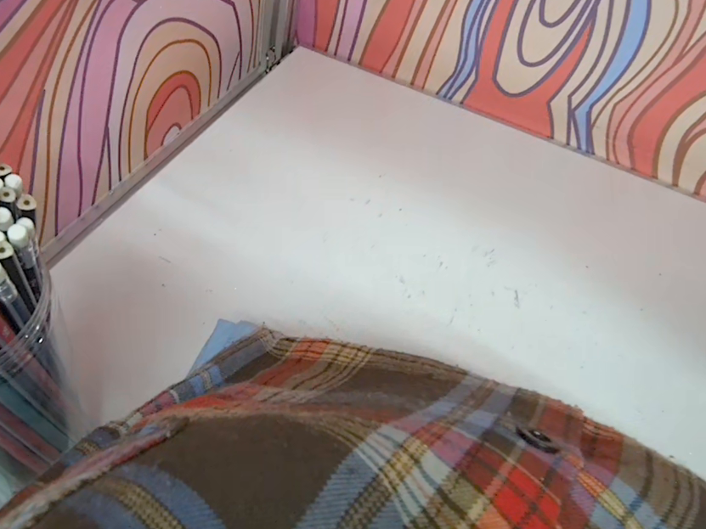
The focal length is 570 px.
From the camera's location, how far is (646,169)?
0.649 m

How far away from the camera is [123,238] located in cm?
43.2

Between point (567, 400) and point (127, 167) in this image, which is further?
point (127, 167)

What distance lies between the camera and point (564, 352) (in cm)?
45.7

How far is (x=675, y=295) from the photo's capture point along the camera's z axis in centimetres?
52.0

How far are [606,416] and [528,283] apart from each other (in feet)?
0.357

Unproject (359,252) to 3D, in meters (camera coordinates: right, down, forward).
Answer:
(0.001, -0.009, 0.480)

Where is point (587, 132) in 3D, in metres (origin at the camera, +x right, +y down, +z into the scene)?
(0.223, -0.125, 0.650)

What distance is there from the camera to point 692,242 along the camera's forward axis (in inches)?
22.42

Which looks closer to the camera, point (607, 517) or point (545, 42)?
point (607, 517)

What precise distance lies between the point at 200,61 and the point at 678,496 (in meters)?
0.529

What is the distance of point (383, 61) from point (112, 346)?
0.458m

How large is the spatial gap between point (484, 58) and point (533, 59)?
4.5 cm

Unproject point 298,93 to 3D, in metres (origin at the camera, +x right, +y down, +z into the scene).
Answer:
(-0.063, -0.171, 0.613)

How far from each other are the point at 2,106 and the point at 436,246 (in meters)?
0.356

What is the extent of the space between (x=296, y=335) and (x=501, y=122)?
14.81 inches

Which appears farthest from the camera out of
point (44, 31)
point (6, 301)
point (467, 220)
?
point (467, 220)

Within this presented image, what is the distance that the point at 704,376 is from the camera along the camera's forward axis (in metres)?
0.473

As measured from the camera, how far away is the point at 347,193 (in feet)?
1.720

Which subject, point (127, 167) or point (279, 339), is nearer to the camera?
point (279, 339)

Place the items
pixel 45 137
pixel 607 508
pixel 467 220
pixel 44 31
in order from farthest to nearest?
1. pixel 467 220
2. pixel 45 137
3. pixel 44 31
4. pixel 607 508

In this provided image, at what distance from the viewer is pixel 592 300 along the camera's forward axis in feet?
1.631

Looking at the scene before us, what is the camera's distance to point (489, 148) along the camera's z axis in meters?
0.608
